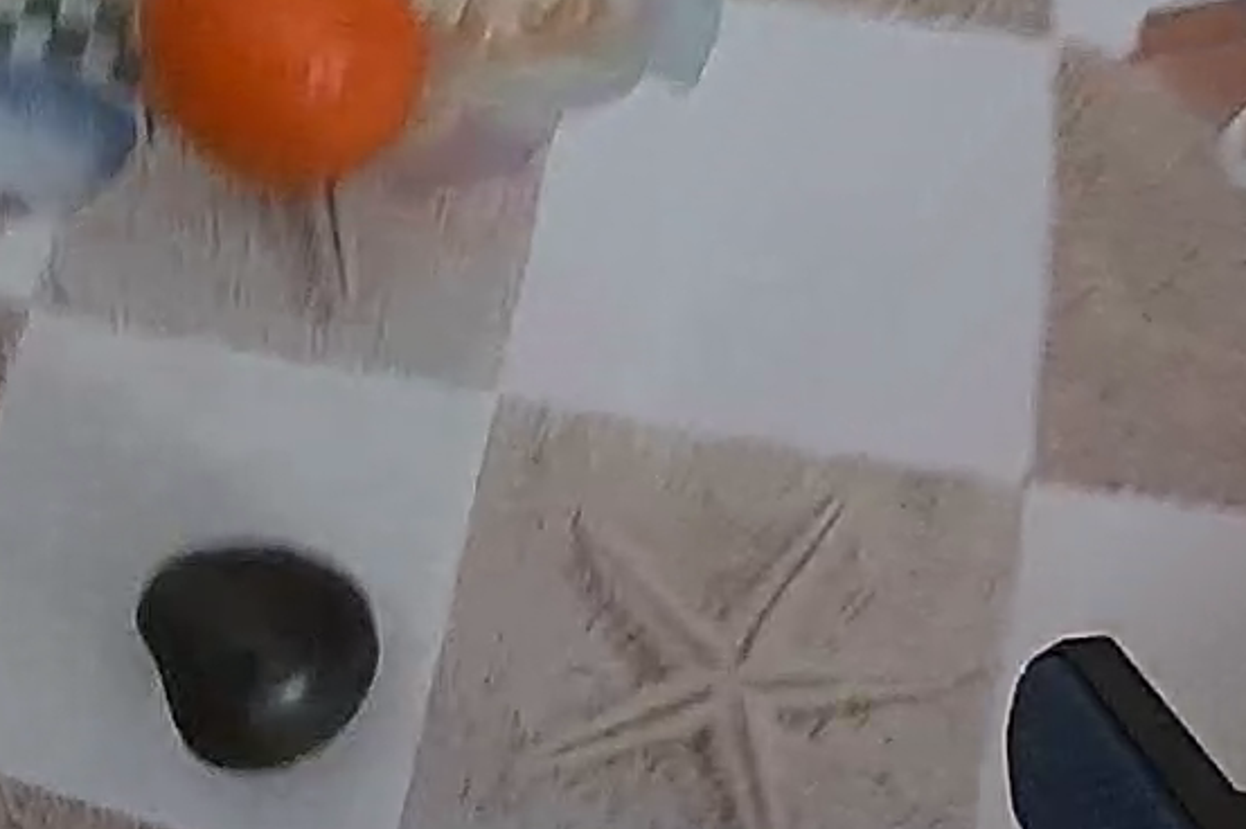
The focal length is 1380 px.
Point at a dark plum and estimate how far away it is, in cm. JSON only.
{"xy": [255, 652], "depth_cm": 14.5}
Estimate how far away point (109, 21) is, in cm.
20.2
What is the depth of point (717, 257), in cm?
17.3
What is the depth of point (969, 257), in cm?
16.7
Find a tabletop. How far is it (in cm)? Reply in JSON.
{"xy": [665, 287], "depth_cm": 17.3}
